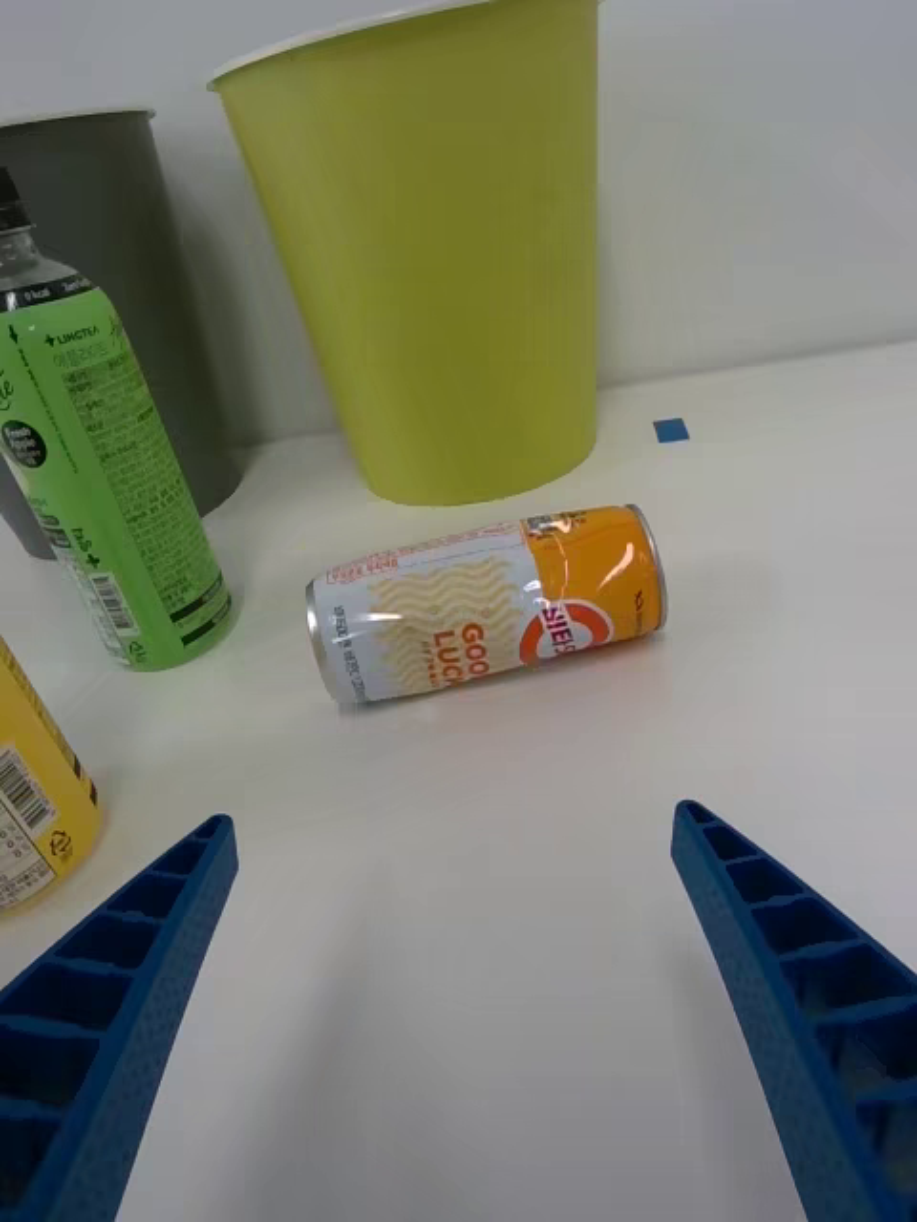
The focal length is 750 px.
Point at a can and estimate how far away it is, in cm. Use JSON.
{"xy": [491, 600], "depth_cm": 27.5}
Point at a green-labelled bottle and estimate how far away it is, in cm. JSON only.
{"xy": [107, 480], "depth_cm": 30.0}
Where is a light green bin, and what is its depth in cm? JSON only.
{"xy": [440, 241], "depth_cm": 35.4}
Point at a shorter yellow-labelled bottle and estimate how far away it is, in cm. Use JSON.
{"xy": [37, 785], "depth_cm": 23.4}
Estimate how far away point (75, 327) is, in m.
0.276
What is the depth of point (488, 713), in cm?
28.4
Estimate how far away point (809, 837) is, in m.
0.214
